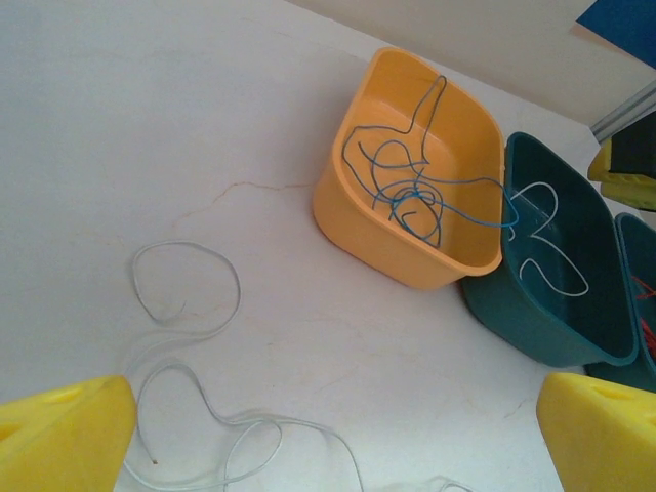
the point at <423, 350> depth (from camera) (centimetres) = 32.2
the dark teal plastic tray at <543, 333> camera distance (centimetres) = 32.7
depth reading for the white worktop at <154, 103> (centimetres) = 31.8
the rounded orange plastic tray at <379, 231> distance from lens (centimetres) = 28.7
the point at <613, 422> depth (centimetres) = 7.0
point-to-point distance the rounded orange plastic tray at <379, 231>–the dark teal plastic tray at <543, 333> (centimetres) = 16.7
